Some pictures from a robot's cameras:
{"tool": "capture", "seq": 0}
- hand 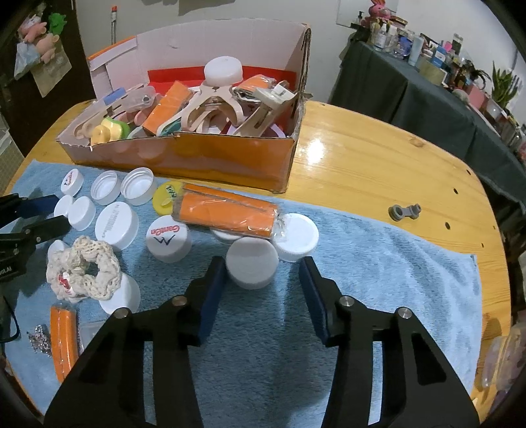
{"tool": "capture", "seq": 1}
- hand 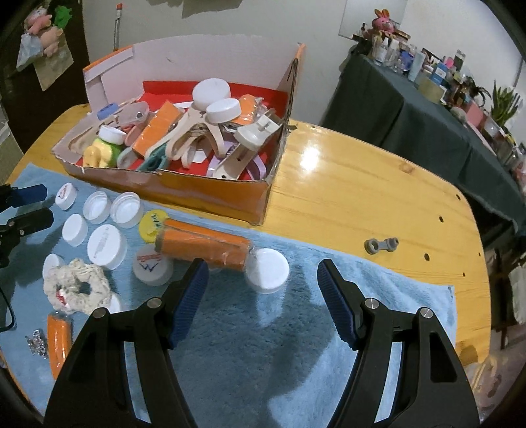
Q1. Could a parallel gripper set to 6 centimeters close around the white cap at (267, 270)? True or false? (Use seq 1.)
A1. True.

